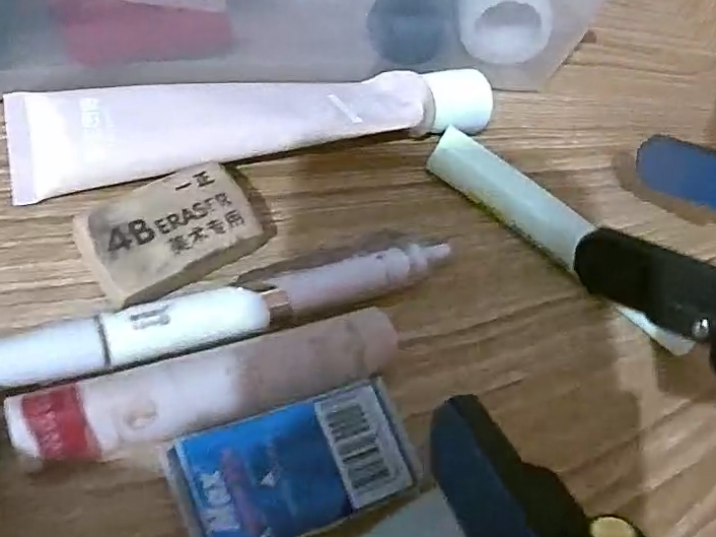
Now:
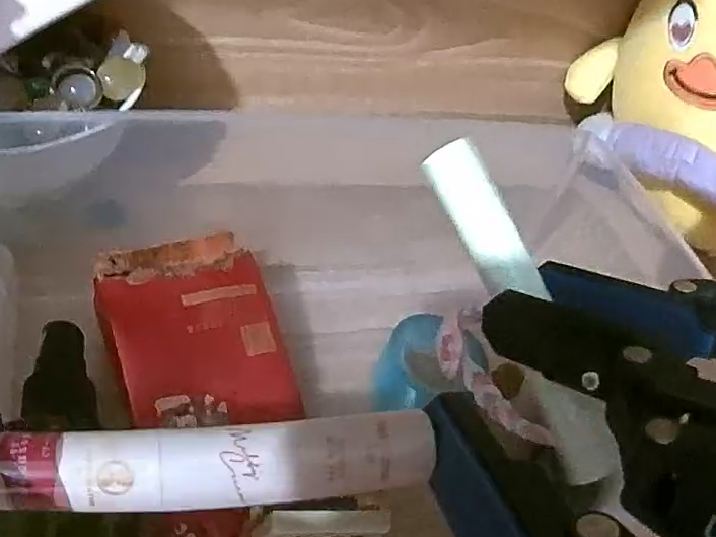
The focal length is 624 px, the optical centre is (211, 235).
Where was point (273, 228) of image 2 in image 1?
out of view
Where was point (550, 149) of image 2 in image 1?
out of view
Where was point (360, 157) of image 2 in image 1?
out of view
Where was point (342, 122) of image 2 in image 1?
out of view
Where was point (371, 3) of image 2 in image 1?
out of view
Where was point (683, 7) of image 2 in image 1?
out of view
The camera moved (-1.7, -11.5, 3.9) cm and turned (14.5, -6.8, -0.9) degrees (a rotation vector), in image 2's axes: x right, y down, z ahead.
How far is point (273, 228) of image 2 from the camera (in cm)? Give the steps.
Same point in image 1: out of view, so can't triangulate
Depth by eye ~ 24.0 cm
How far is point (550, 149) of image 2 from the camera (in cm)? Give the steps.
Same point in image 1: out of view, so can't triangulate
Depth by eye ~ 23.1 cm
